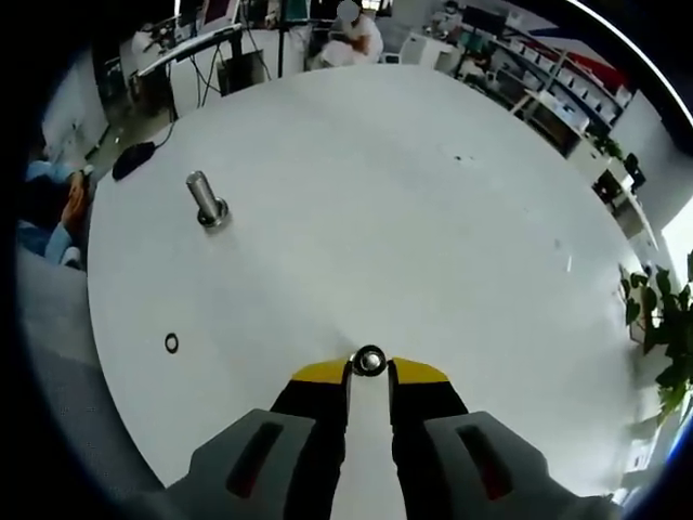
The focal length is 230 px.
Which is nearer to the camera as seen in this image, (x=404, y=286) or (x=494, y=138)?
(x=404, y=286)

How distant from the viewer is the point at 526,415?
0.502 ft

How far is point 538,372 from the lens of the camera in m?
0.178

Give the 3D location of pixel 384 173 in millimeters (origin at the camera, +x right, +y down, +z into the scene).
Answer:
(29, -106, 274)

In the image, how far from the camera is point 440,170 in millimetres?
297

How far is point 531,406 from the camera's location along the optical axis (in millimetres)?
158

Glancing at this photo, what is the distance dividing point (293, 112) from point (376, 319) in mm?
363

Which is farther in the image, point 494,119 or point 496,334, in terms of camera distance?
point 494,119

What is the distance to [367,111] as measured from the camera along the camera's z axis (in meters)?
0.358

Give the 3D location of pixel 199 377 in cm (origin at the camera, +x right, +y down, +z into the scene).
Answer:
(-13.7, 10.1, 13.8)

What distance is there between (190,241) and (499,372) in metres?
0.346

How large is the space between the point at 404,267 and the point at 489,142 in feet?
1.265

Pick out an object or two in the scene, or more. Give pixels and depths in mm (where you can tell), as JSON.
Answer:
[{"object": "washer", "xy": [369, 360]}, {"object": "short threaded stud", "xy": [206, 200], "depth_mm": 173}, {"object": "white table", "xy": [433, 206], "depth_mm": 260}, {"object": "black mouse", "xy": [132, 161]}]

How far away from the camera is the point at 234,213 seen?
21.7cm

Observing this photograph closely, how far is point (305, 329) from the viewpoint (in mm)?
175

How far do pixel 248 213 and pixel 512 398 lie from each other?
337 mm

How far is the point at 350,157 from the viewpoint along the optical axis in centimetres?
28.1

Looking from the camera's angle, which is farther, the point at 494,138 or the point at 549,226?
the point at 494,138
